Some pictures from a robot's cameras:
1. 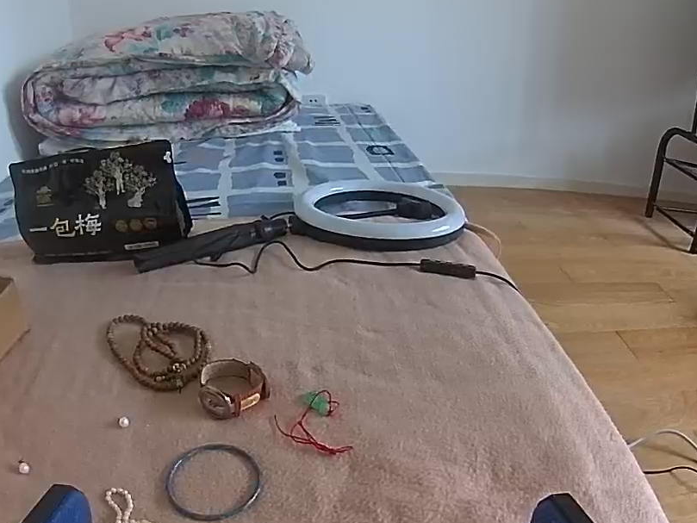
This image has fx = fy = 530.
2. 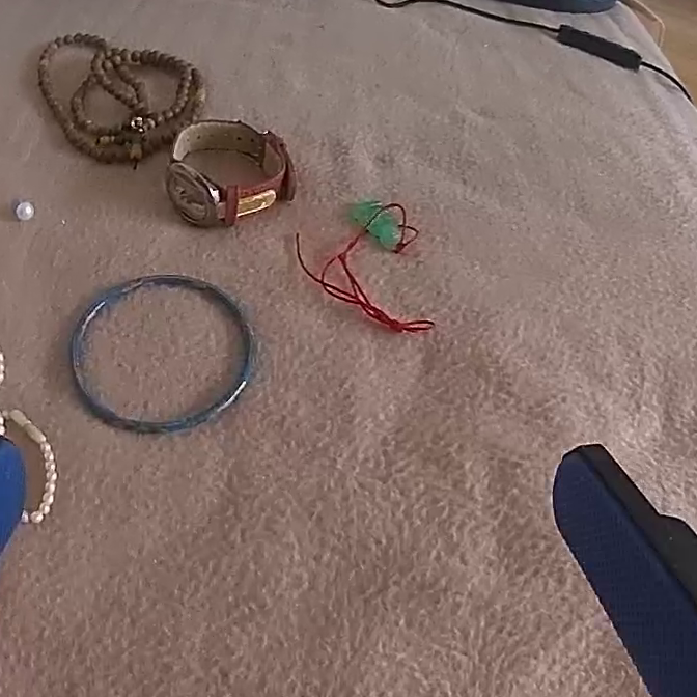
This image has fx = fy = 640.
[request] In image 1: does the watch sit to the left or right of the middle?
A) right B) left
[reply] B
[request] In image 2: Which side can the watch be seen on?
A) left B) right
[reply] A
